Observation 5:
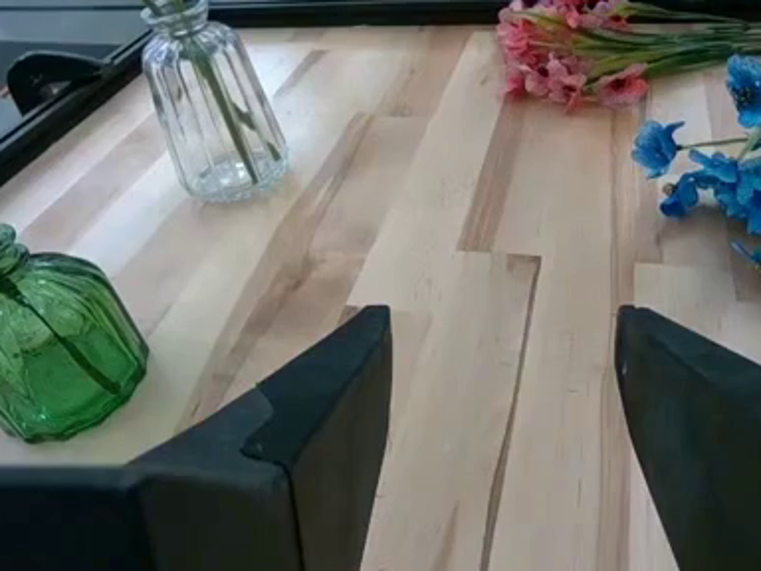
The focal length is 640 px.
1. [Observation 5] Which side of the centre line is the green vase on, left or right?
left
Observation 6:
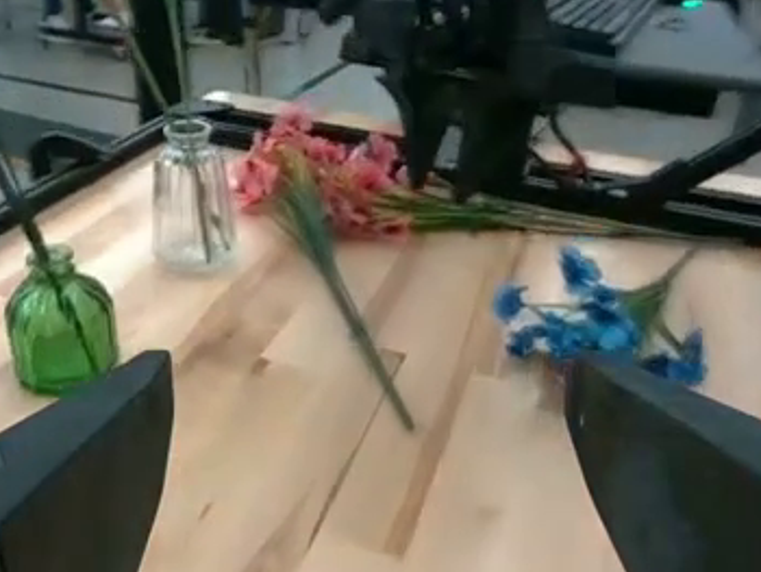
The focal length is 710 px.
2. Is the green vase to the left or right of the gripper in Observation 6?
left
